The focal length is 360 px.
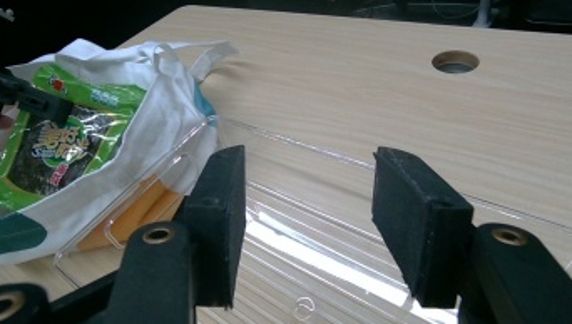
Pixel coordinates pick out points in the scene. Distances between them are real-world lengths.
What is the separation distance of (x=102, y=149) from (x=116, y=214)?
7.4cm

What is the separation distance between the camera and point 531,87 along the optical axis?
0.361m

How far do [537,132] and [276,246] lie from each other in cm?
24.7

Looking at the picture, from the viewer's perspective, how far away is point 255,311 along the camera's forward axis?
25.8 centimetres

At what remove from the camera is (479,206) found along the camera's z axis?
0.281 m

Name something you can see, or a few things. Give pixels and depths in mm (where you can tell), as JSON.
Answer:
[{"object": "wooden table", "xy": [510, 119], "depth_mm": 337}, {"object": "clear plastic tray", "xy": [373, 284]}]

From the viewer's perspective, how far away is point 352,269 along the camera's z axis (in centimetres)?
26.5

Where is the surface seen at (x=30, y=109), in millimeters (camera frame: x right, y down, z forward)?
(-227, -47, 316)

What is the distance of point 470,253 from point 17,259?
0.345 m

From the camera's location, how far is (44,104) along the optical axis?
31.5 cm

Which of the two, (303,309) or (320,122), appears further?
(320,122)

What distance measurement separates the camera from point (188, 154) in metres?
0.303

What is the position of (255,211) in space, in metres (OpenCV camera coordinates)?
(-0.027, 0.043, 0.321)

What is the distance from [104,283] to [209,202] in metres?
0.024

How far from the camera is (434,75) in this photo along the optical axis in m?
0.403

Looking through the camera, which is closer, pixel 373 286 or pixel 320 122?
pixel 373 286

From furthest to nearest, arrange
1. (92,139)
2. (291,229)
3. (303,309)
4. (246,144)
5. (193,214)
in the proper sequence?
(246,144)
(92,139)
(291,229)
(303,309)
(193,214)

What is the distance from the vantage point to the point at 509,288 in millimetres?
55
